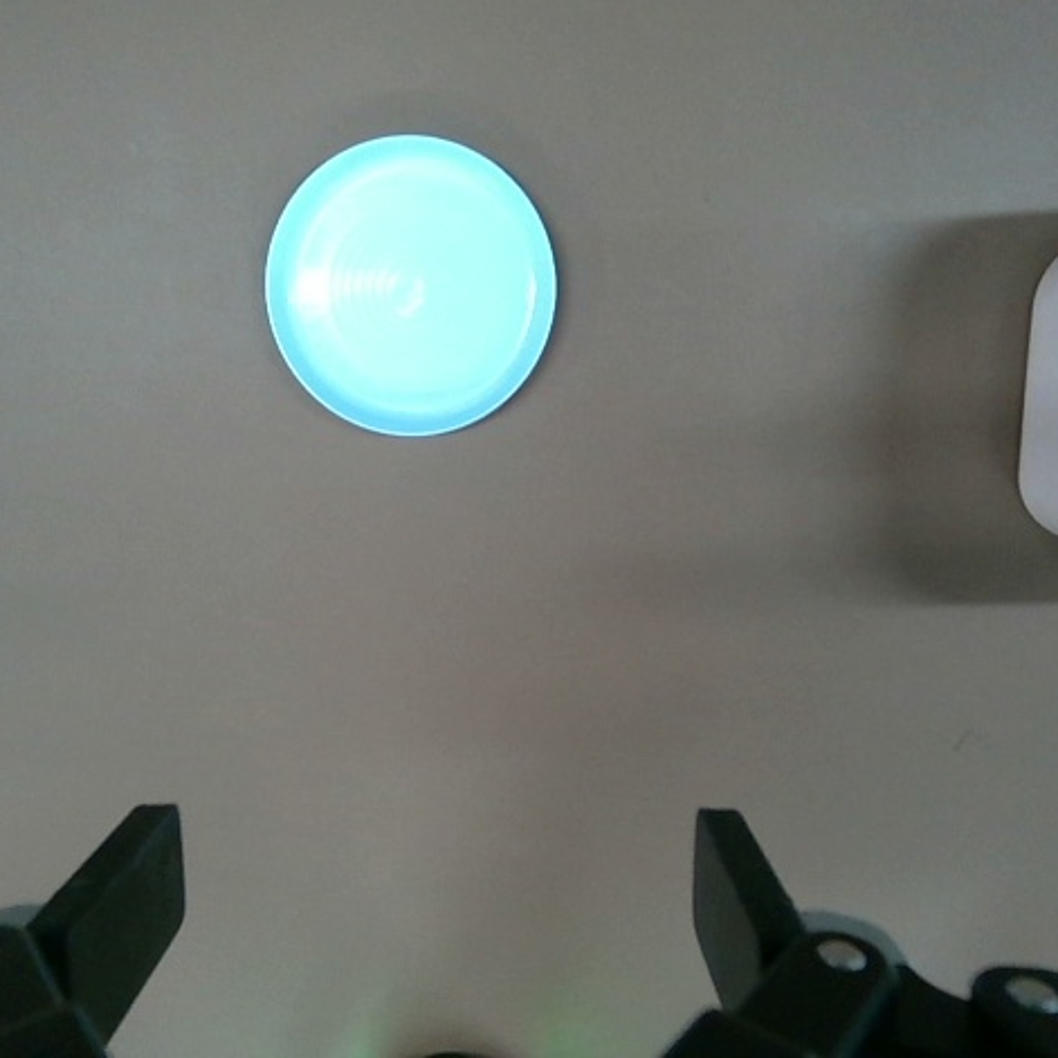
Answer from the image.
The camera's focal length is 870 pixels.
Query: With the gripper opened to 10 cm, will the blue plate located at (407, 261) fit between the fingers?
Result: nope
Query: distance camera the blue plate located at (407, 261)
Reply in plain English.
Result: The distance from the camera to the blue plate located at (407, 261) is 55.8 cm.
